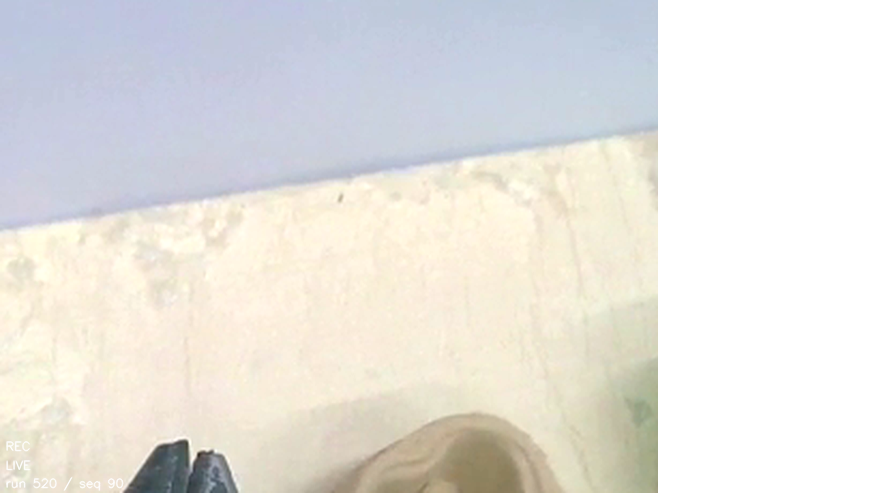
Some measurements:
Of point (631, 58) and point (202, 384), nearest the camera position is point (202, 384).
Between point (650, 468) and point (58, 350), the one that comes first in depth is point (58, 350).
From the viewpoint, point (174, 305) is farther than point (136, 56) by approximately 7.6cm.
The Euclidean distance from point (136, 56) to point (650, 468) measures 35.4cm.
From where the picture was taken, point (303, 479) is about 41.2cm away.
